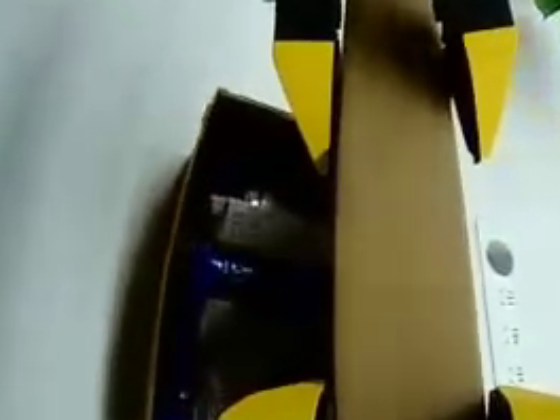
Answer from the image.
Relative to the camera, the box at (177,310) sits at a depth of 25.6 cm.
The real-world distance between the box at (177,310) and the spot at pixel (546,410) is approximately 21.4 cm.
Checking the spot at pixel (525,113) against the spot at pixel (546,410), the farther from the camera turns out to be the spot at pixel (525,113).
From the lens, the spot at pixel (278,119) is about 29.3 cm away.
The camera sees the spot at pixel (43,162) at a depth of 31.2 cm.
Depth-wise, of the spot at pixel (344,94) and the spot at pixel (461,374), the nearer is the spot at pixel (461,374).
